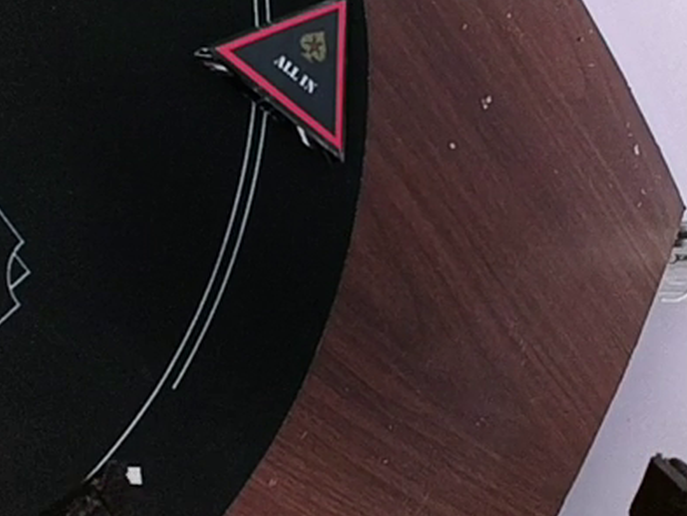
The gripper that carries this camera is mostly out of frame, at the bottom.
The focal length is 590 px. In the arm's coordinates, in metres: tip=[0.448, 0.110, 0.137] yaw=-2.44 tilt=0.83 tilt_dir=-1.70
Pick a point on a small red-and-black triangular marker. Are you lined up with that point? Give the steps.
Small red-and-black triangular marker: at (291, 62)
Spot straight below the gripper: (166, 382)
Gap right in the picture ≈ 0.042 m
Gap up in the picture ≈ 0.114 m
Picture right, in the arm's axes = (cos(yaw), sin(yaw)) = (cos(-2.44), sin(-2.44)) = (-0.764, -0.645)
Picture up, in the arm's axes = (-sin(yaw), cos(yaw)) = (0.645, -0.764)
Move = gap right * picture right + gap up * picture up = 0.042 * (-0.764, -0.645) + 0.114 * (0.645, -0.764) = (0.041, -0.114) m
New position = tip + move = (0.448, 0.110) + (0.041, -0.114) = (0.489, -0.004) m
Distance to move = sqrt(0.041^2 + (-0.114)^2) = 0.121 m
Lined up (within 0.02 m)? 0.121 >= 0.02, so no
